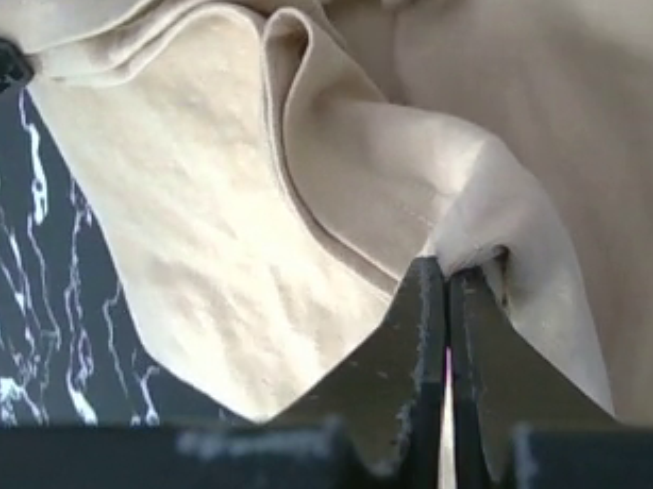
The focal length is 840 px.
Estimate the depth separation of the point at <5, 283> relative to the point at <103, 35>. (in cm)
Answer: roughly 28 centimeters
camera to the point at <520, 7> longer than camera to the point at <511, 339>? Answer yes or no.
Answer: yes
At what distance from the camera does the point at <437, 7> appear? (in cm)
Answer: roughly 24 centimeters
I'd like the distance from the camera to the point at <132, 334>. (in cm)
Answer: roughly 42 centimeters
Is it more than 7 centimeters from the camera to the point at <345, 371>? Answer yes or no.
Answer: yes
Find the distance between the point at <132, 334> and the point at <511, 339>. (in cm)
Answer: roughly 34 centimeters
